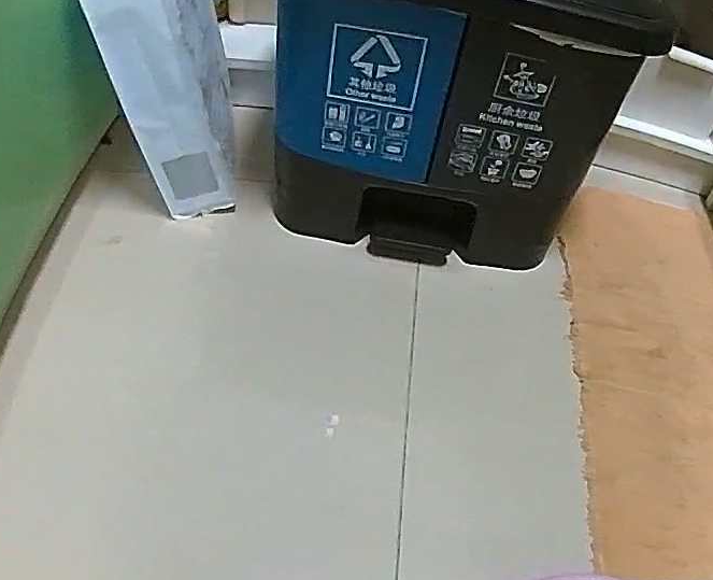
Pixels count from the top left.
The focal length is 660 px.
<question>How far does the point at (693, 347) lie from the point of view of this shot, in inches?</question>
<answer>30.5 in.</answer>
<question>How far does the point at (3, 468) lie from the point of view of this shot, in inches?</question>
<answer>23.3 in.</answer>
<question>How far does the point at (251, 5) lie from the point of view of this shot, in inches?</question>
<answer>38.5 in.</answer>
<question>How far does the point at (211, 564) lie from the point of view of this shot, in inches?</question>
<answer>21.6 in.</answer>
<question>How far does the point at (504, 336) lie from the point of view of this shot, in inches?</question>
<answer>29.6 in.</answer>
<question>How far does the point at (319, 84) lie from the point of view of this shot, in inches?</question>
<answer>25.9 in.</answer>
